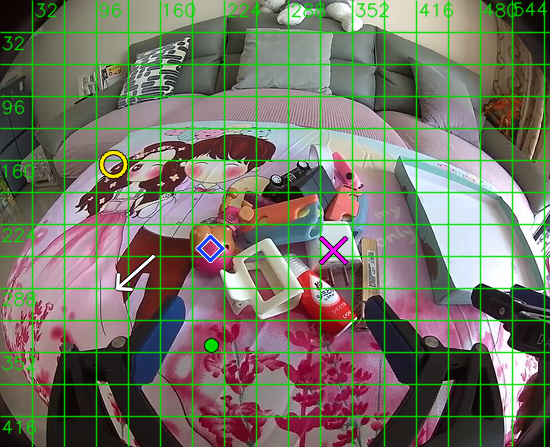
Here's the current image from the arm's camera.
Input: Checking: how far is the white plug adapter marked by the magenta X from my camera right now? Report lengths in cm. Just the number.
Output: 16.0
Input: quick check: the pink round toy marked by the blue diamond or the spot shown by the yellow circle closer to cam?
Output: pink round toy marked by the blue diamond
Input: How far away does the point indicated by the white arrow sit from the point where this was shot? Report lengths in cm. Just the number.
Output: 14.9
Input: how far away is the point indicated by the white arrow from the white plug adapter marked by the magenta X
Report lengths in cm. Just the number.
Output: 19.2
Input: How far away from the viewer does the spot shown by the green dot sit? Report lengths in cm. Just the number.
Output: 12.9
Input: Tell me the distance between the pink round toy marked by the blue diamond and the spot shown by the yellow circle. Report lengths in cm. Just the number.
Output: 30.8
